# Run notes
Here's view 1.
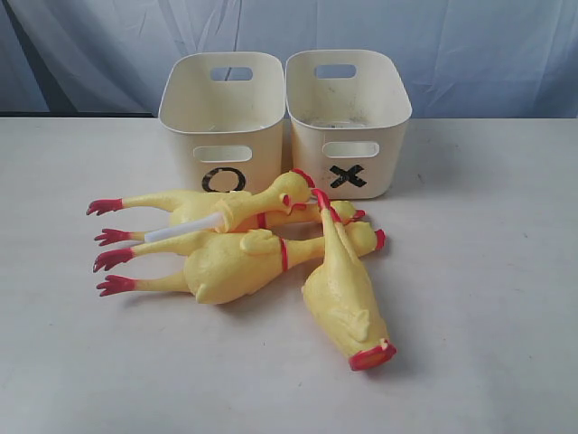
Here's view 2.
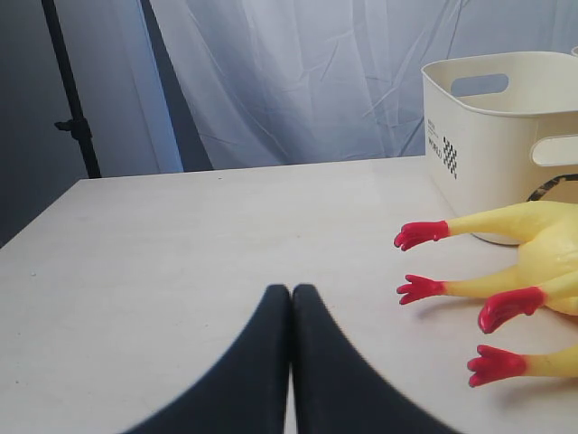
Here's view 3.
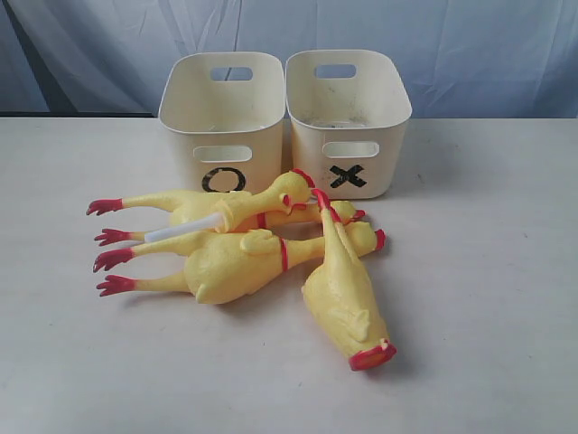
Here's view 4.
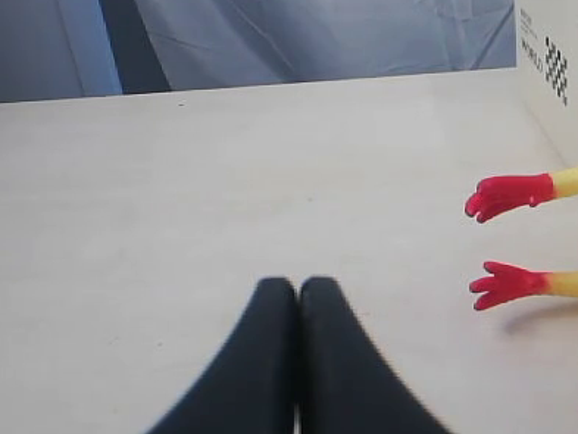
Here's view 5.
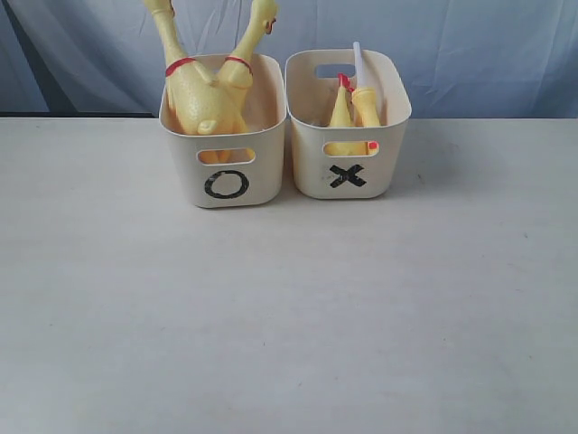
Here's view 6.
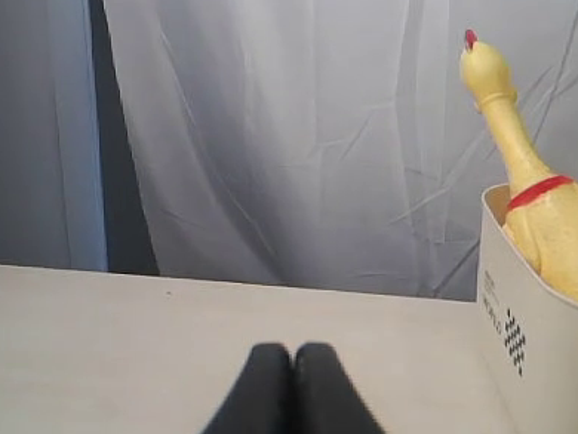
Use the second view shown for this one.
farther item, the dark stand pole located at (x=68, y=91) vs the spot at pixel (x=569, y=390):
The dark stand pole located at (x=68, y=91).
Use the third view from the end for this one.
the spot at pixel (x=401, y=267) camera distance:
44.2 centimeters.
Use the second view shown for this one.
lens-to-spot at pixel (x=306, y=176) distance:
65.5 centimeters.
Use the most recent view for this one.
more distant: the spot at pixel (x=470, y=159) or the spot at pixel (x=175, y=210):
The spot at pixel (x=175, y=210).
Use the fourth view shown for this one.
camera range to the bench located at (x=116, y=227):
51.3 centimeters.
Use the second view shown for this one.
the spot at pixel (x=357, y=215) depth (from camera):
54.1 centimeters.
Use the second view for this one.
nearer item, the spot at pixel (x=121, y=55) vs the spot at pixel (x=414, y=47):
The spot at pixel (x=414, y=47).
